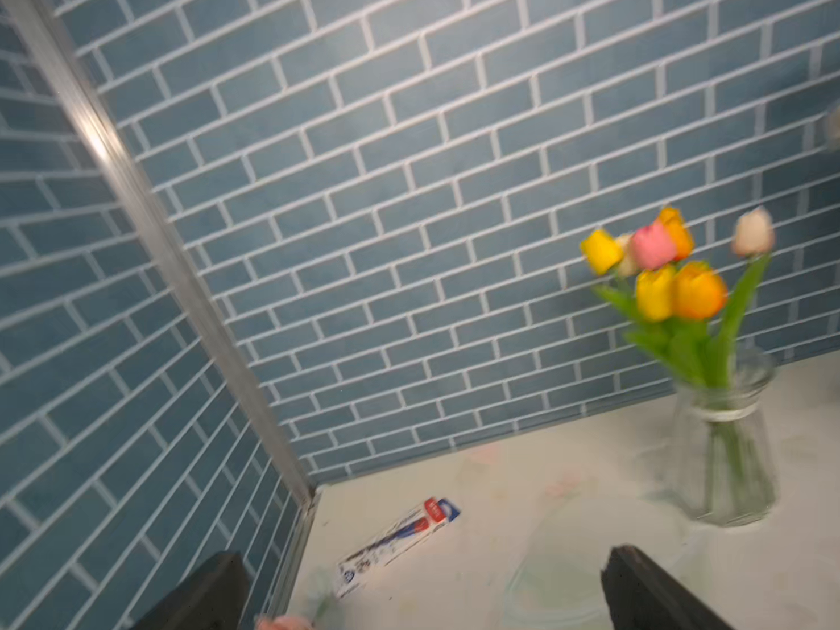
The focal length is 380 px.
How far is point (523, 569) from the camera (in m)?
0.48
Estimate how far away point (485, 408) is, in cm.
68.7
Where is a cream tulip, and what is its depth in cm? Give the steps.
Location: (752, 242)
Opposite edges: (747, 212), (756, 254)
Size in the image = sqrt((756 - 747)^2 + (254 - 212)^2) = 43 px
Actual size ≈ 4.4 cm
Depth = focal length * actual size / size in the image = 380 * 4.4 / 43 = 38.9 cm
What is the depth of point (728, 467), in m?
0.41
